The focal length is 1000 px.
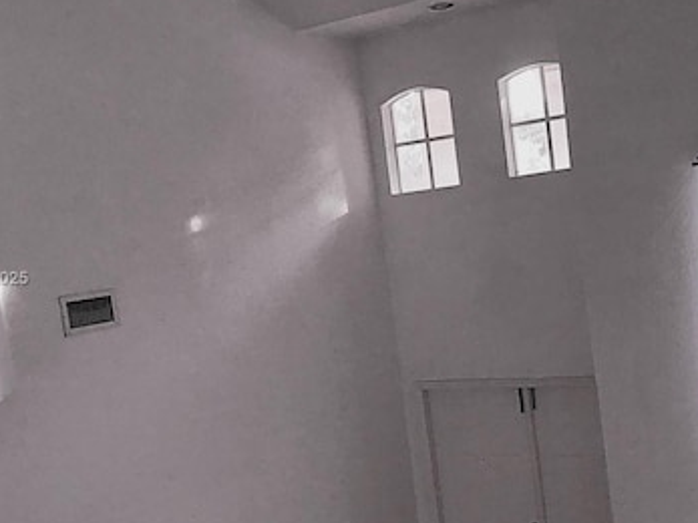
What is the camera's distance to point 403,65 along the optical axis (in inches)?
256

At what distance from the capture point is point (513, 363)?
6278 mm

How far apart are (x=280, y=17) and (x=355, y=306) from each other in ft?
6.00

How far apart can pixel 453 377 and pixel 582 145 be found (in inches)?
77.6

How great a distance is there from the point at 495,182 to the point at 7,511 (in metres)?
3.47

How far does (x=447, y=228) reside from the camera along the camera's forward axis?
643 cm

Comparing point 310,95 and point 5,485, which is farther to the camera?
point 310,95

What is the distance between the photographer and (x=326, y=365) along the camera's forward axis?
6074 mm

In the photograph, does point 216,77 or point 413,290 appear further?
point 413,290

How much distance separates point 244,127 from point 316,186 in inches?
28.0

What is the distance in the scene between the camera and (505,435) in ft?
21.3

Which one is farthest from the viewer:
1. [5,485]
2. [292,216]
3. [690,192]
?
[292,216]

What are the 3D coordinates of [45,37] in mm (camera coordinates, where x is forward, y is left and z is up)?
(4574, 1343, 994)

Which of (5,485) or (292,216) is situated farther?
(292,216)

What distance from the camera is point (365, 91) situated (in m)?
6.68

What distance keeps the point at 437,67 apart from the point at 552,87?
76 centimetres

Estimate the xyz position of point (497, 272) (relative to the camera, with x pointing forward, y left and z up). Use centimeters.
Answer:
(626, -94, -7)

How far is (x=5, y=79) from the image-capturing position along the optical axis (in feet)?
14.3

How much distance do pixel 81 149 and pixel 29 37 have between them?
532mm

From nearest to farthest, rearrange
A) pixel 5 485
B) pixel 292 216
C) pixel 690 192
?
pixel 5 485, pixel 690 192, pixel 292 216

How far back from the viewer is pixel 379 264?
666 cm

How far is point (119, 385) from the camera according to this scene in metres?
4.72

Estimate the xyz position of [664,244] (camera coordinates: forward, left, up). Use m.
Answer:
(5.00, -1.60, 0.09)
